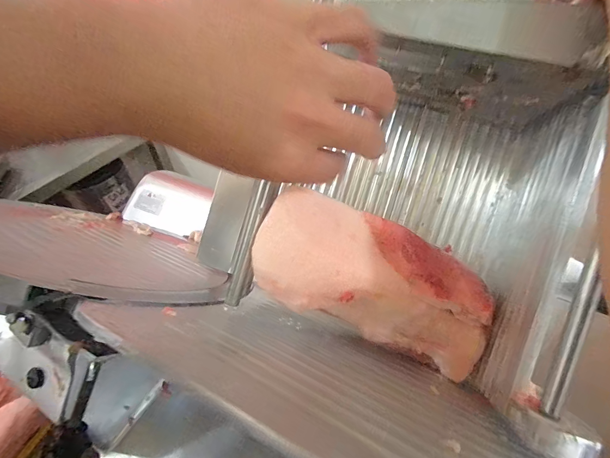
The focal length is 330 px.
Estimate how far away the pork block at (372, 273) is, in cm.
27.1
